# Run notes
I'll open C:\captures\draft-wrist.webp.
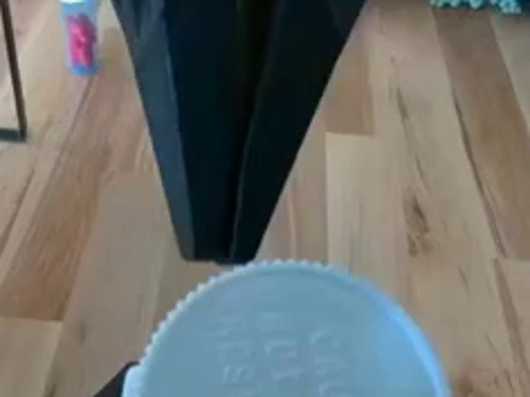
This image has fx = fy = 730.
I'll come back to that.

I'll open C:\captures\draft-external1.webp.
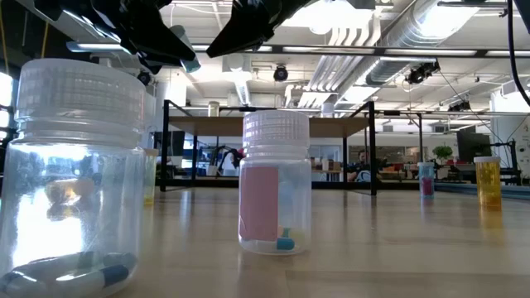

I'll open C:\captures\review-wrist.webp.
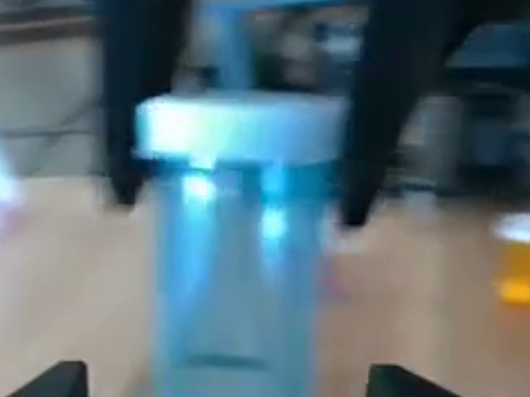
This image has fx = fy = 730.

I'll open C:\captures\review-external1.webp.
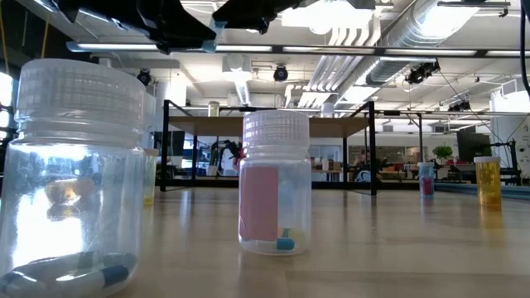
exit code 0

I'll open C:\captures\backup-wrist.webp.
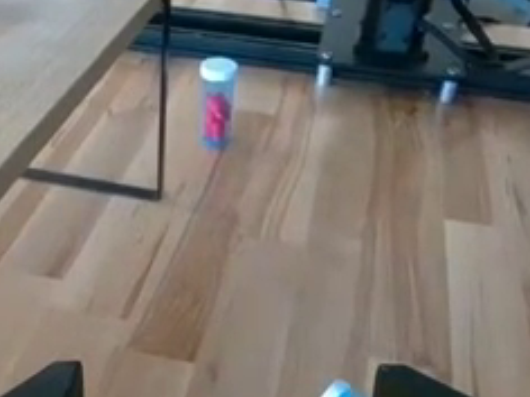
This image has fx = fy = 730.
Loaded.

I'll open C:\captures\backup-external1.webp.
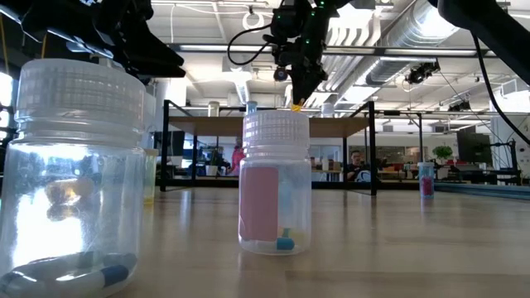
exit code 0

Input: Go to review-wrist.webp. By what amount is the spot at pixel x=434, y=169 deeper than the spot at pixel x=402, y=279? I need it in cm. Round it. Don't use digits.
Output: ten centimetres
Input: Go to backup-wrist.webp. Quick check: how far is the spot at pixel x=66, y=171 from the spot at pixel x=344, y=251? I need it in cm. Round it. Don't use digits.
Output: twenty-one centimetres
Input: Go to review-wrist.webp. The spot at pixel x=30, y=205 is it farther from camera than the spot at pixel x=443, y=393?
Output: yes
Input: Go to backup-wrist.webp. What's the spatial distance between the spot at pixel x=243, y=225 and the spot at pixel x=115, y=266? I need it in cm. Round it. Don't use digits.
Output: nine centimetres
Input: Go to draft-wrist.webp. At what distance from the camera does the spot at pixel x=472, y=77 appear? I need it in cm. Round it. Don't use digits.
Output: fifty-six centimetres
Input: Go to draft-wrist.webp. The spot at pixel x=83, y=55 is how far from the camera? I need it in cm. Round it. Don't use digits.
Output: fifty-one centimetres
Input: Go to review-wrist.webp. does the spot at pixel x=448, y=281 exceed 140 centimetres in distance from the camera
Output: no
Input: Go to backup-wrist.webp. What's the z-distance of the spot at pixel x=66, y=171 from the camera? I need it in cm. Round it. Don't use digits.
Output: fifty-two centimetres
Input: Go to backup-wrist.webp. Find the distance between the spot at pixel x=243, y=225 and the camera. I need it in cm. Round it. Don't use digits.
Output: forty-nine centimetres
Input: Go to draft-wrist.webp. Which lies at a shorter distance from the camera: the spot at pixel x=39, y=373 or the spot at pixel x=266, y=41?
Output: the spot at pixel x=266, y=41
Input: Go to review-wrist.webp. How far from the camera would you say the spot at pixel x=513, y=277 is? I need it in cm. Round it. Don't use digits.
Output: fifty-two centimetres
